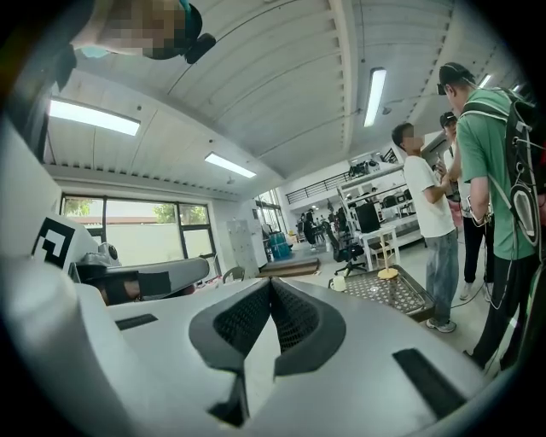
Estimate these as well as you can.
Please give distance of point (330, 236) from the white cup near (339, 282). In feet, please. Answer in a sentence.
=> Taking depth into account, point (330, 236) and the white cup near (339, 282) are 5.2 ft apart.
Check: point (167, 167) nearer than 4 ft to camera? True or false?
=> False.
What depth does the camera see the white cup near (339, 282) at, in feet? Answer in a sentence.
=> The image puts the white cup near (339, 282) at a depth of 2.6 ft.
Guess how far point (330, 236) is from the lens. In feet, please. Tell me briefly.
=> Point (330, 236) lies at roughly 7.5 ft from the camera.
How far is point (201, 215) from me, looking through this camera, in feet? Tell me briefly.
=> From the lens, point (201, 215) is about 10.7 ft away.
